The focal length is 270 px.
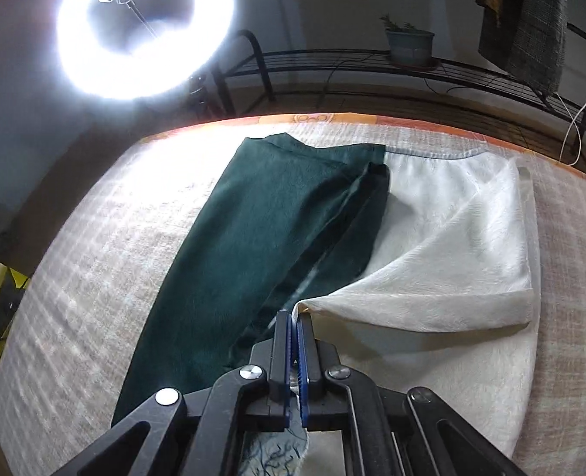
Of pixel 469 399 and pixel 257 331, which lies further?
pixel 257 331

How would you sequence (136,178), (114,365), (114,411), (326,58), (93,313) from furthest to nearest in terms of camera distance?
(326,58), (136,178), (93,313), (114,365), (114,411)

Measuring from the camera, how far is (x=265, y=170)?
9.86 inches

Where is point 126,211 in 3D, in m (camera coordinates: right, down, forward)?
(-0.211, -0.036, 0.295)

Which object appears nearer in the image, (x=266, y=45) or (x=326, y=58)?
(x=326, y=58)

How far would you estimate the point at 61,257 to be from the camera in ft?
0.93

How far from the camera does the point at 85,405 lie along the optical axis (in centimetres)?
14.5

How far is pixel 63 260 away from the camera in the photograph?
0.912 feet

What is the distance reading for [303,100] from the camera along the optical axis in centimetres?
99.8

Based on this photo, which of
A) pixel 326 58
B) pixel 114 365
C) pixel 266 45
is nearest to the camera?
pixel 114 365

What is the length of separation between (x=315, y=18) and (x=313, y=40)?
0.12m

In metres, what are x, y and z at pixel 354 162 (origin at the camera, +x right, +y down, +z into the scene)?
(0.055, -0.067, 0.230)

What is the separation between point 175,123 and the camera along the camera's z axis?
428mm

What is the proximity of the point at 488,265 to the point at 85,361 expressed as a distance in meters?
0.34

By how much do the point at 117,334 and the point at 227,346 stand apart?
0.381 ft

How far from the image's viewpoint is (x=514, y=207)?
6.16 inches

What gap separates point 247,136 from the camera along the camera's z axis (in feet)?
1.06

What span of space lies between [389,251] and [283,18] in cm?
128.4

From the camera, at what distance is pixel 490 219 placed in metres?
0.16

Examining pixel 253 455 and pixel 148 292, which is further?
pixel 148 292

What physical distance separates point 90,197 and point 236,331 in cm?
40.1

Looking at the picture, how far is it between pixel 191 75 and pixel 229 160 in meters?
0.20

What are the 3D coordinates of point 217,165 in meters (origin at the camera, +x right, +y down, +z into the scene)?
(-0.087, -0.085, 0.296)
